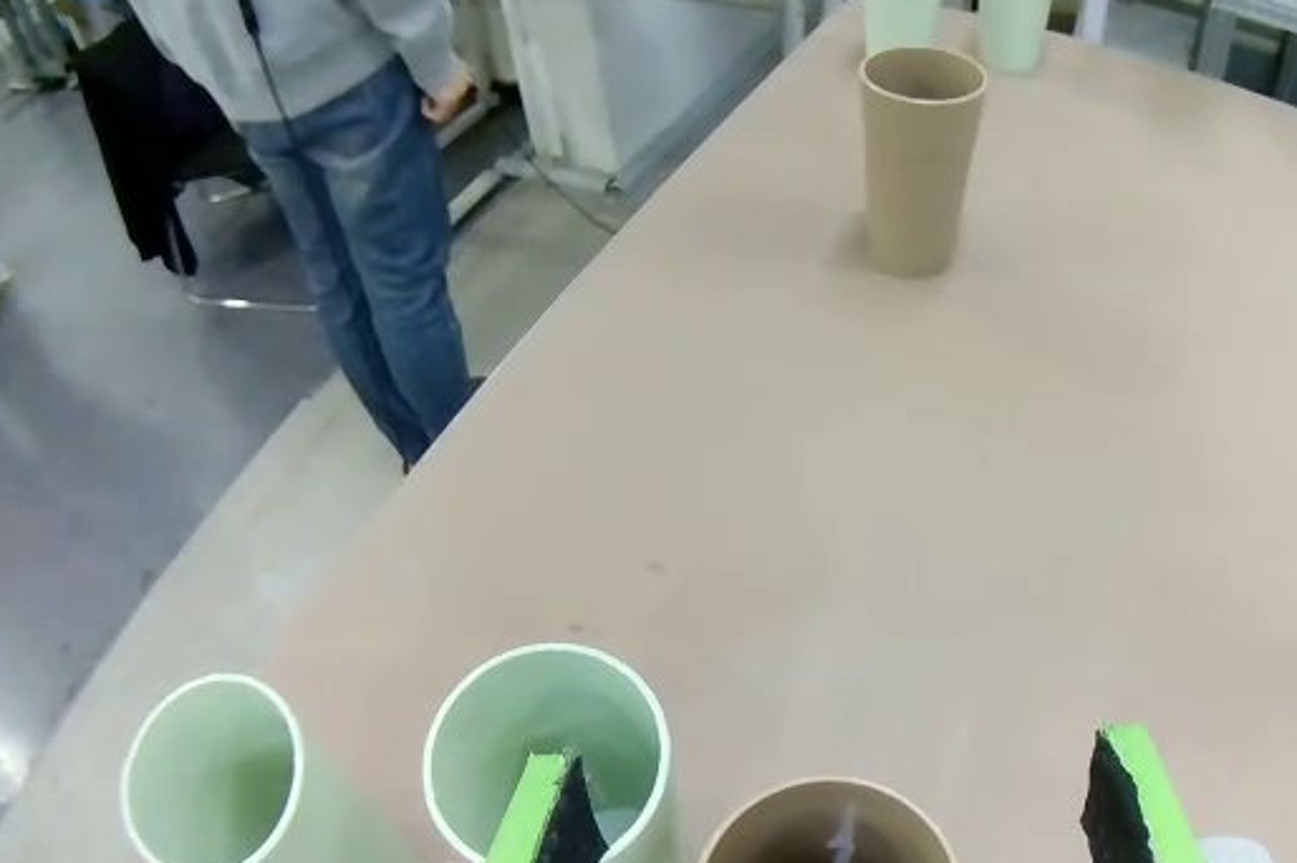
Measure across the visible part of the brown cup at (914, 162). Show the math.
Actual size ~ 7.3 cm
Edge pixels: (866, 162), (970, 162)
Apparent size = 970 - 866 = 104 px
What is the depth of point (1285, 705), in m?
0.454
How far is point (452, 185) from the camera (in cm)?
240.2
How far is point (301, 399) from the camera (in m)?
1.887
